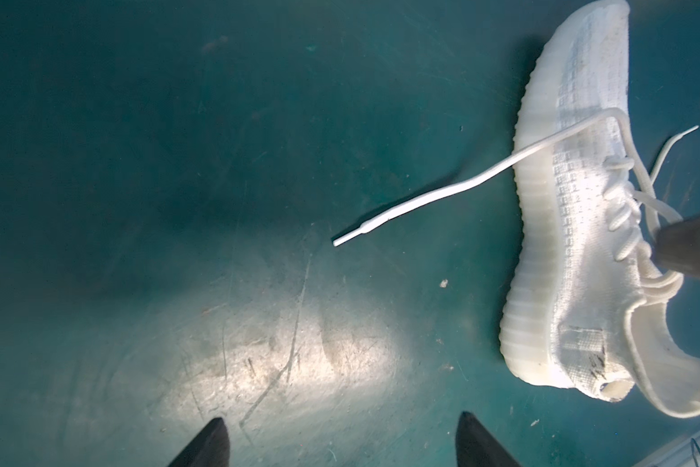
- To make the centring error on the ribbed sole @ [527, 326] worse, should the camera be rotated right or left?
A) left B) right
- A)
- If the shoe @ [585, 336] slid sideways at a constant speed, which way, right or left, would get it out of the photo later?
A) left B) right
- A)
